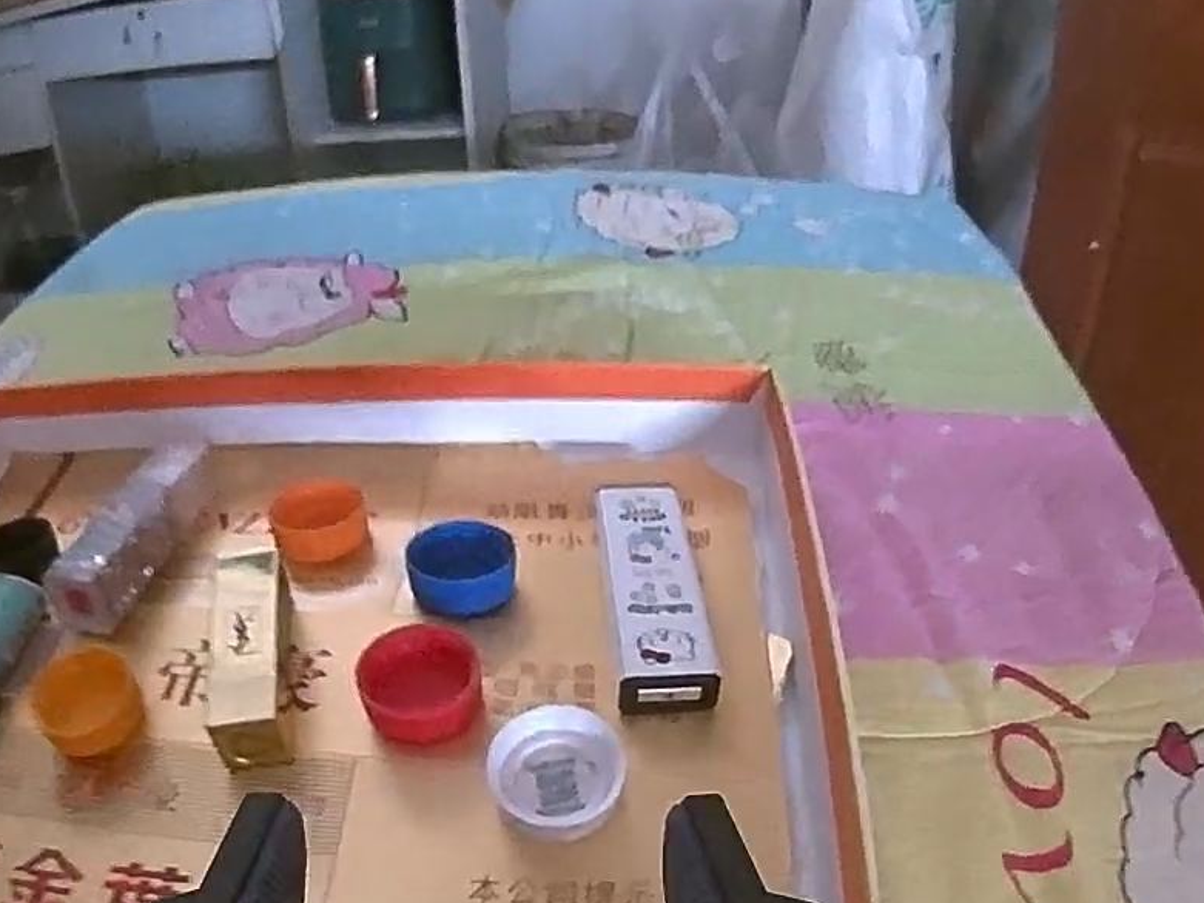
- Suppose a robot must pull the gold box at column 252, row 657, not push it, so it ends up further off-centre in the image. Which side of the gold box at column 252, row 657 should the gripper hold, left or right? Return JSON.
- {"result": "left"}
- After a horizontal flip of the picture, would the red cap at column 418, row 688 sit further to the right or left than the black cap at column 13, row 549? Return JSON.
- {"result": "left"}
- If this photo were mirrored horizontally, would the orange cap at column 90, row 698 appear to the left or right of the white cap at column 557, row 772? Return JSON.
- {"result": "right"}
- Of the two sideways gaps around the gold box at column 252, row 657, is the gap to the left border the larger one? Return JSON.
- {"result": "no"}
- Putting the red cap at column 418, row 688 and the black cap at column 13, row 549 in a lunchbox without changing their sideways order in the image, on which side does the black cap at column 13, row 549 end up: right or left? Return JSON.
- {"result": "left"}
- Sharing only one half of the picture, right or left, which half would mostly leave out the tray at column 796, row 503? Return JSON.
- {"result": "left"}
